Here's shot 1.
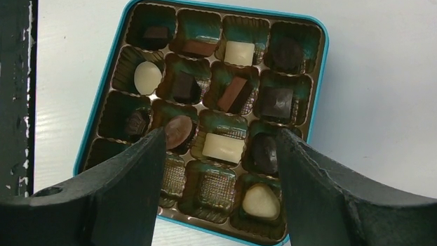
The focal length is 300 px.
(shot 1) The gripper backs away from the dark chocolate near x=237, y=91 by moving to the left.
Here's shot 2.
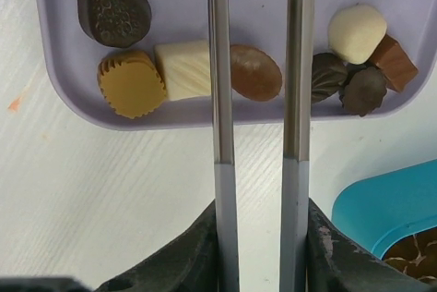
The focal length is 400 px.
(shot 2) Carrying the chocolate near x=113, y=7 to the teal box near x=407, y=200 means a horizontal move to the right in the frame.
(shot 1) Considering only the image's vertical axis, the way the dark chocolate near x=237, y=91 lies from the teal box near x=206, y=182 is up.
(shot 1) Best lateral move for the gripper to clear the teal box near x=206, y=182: right.
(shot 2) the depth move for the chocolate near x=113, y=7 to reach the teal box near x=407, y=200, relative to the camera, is farther
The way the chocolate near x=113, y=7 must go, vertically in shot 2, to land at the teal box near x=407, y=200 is down.
